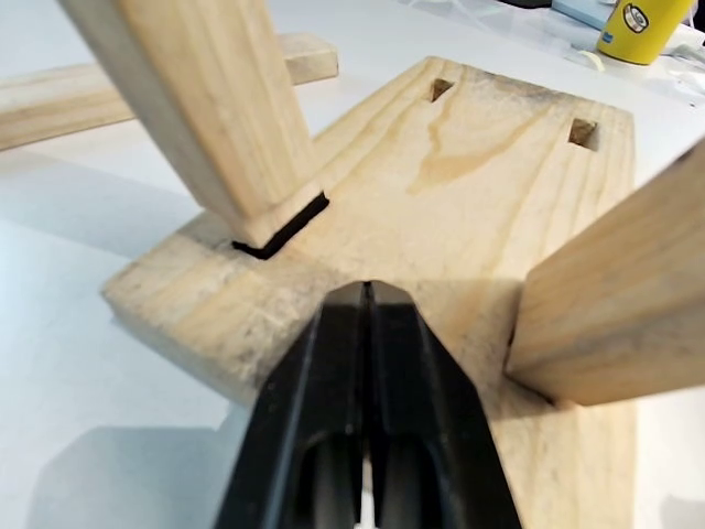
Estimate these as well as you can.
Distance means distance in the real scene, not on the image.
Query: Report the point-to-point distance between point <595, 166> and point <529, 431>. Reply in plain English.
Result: That's roughly 5.3 inches.
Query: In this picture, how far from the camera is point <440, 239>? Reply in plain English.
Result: Roughly 4.6 inches.
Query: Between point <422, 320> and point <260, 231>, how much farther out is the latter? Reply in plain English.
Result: by 0.9 inches
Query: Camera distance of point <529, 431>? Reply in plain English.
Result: Around 3.2 inches.
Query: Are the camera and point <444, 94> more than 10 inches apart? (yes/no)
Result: no
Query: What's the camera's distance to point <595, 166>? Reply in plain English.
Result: Approximately 6.1 inches.
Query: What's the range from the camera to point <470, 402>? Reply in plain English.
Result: Somewhere near 2.4 inches.
